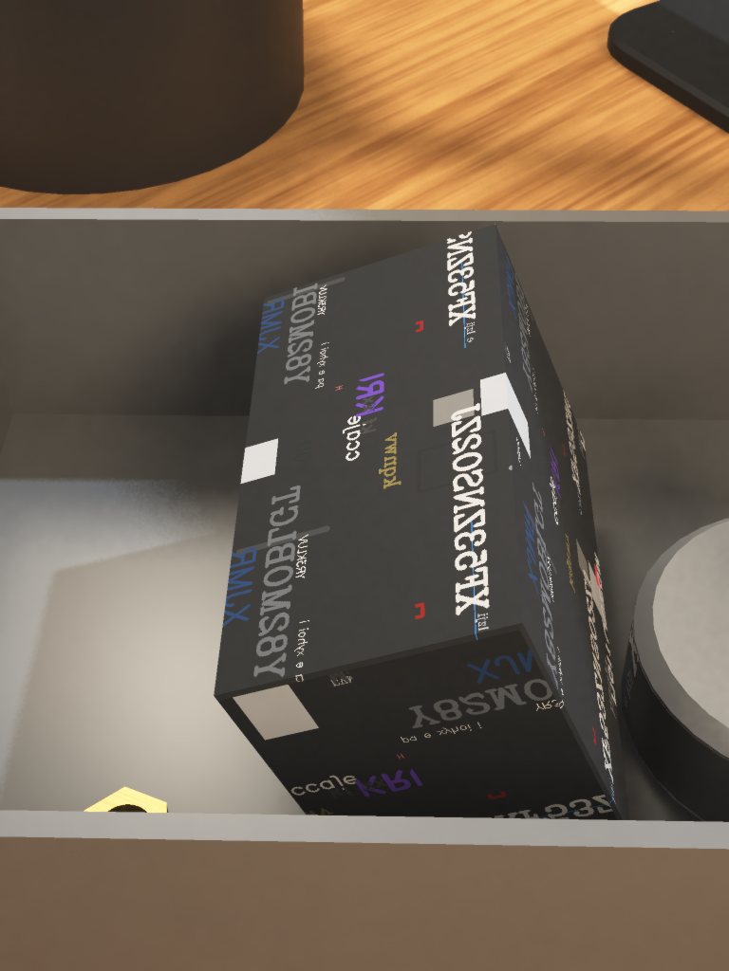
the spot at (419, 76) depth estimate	60.1 centimeters
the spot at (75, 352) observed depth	42.8 centimeters
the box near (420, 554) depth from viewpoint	28.2 centimeters
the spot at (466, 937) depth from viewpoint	27.6 centimeters
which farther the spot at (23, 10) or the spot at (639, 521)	the spot at (23, 10)
